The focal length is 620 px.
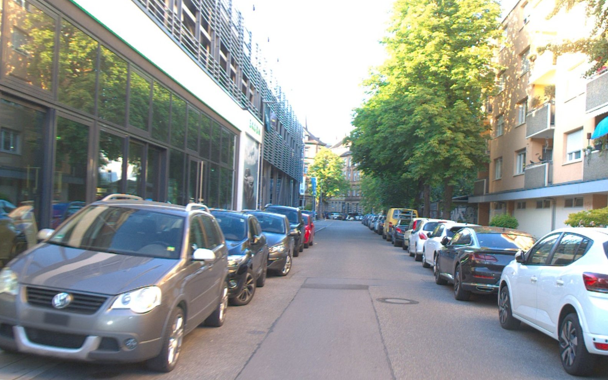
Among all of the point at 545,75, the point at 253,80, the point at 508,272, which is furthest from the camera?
the point at 253,80

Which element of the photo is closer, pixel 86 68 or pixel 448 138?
pixel 448 138

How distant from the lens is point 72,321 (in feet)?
16.5

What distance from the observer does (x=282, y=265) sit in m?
15.0

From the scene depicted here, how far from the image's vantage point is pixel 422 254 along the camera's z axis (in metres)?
21.7

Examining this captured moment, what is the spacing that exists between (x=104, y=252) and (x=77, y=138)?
30416 millimetres

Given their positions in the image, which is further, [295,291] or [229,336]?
[295,291]

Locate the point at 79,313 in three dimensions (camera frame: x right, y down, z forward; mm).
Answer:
(-1866, 979, 5164)

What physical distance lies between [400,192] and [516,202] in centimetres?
2663

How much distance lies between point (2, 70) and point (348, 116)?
33987 millimetres

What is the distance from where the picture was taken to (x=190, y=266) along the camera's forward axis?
248 inches

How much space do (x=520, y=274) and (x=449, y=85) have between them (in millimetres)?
27029

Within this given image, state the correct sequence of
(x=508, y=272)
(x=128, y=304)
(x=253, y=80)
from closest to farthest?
(x=128, y=304), (x=508, y=272), (x=253, y=80)

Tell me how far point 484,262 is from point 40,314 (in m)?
7.96

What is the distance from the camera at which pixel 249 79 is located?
102 feet

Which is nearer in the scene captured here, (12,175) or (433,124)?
(433,124)

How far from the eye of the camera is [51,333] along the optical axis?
5.11 metres

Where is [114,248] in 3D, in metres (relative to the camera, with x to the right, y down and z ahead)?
(-2.22, 0.65, 7.27)

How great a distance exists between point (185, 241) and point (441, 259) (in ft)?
30.9

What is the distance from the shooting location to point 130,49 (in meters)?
14.4

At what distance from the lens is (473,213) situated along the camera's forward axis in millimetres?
47765

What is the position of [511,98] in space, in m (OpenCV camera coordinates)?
(12.86, -5.41, 37.95)

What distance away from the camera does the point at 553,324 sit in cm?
710
